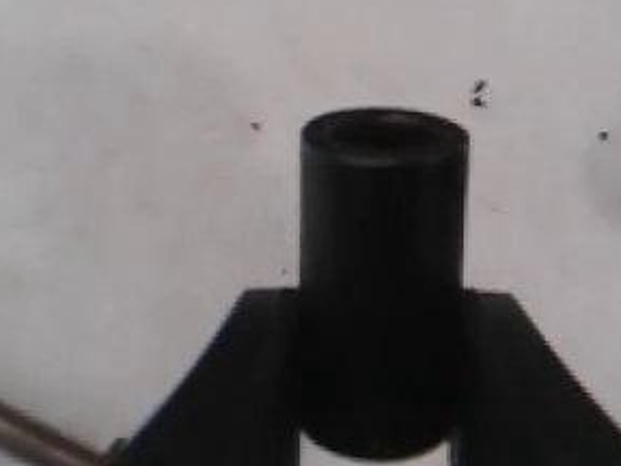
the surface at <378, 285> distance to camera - 11.2 cm
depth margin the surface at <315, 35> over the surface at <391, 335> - 21.8 cm
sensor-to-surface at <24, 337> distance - 28.2 cm
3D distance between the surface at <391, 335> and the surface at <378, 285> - 0.5 cm
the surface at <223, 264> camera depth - 29.9 cm
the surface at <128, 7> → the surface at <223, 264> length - 8.6 cm
